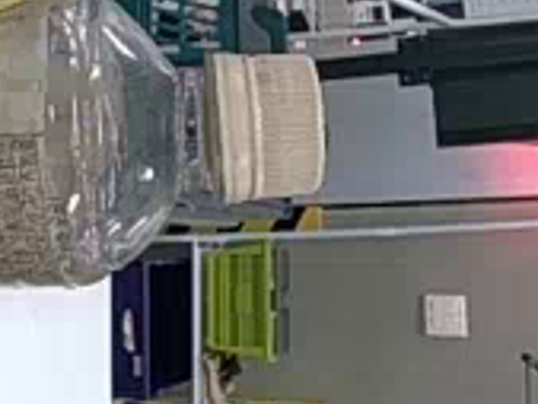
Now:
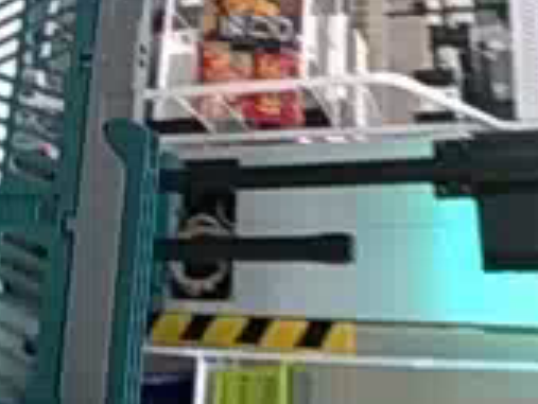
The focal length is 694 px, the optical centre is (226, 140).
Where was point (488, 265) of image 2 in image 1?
[442, 142]
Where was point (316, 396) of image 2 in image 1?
[294, 269]
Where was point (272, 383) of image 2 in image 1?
[258, 256]
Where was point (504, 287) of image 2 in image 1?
[448, 166]
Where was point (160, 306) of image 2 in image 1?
hidden
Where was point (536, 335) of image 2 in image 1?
[475, 204]
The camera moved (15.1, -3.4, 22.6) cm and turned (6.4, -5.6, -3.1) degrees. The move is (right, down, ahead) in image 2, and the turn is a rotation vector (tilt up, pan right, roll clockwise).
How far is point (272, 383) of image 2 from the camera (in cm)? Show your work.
In image 1: (258, 256)
Lens distortion: small
Corrected for the turn = (258, 256) rotated by (-6.4, 5.6, 3.1) degrees = (320, 343)
Shift in x = 320 − 272 = 48 px
Pixels from centre = 320 − 226 = 94 px
Depth = (focal length × move right − pixels from centre × move ahead) / shift = (694 × 15.1 − 94 × 22.6) / 48 = (10479.4 − 2124.4) / 48 = 8355 / 48 = 174.1 cm
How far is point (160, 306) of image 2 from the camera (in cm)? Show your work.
In image 1: hidden, so can't triangulate
Depth ≈ 230.3 cm
